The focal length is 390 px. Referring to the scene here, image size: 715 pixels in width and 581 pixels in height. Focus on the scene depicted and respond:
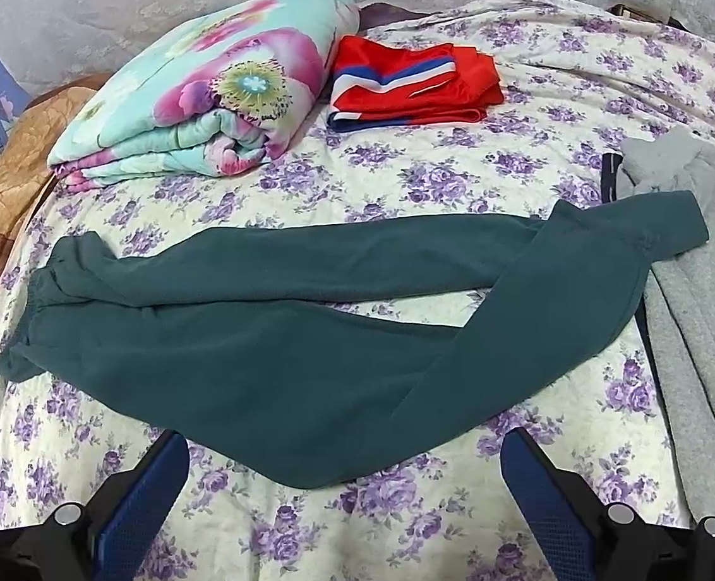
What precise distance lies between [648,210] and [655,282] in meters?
0.063

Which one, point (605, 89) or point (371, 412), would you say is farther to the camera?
point (605, 89)

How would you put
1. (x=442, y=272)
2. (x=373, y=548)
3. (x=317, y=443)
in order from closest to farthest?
(x=373, y=548) → (x=317, y=443) → (x=442, y=272)

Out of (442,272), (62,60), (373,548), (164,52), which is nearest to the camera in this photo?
(373,548)

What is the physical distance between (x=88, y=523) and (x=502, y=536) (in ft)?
0.751

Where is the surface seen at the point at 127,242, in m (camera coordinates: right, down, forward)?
(-0.273, -0.062, 0.404)

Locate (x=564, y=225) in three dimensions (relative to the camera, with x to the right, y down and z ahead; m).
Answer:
(0.181, -0.060, 0.304)

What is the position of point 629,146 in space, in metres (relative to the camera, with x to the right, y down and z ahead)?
(0.282, -0.156, 0.312)

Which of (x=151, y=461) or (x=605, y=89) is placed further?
(x=605, y=89)

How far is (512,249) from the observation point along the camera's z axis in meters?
0.317

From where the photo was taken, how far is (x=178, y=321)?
0.312m

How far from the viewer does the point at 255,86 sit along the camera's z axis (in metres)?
0.380

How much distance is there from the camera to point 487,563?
18.7 cm

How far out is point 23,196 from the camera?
47.7cm

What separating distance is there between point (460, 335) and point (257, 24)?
0.521m

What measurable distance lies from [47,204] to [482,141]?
26.21 inches

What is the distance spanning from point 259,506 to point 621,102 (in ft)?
2.099

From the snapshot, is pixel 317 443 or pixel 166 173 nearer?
pixel 317 443

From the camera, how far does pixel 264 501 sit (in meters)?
0.232

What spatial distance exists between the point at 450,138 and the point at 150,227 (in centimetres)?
36.7

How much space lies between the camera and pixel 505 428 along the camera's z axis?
0.242m

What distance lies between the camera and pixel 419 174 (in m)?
0.394

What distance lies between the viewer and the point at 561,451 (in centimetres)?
22.0
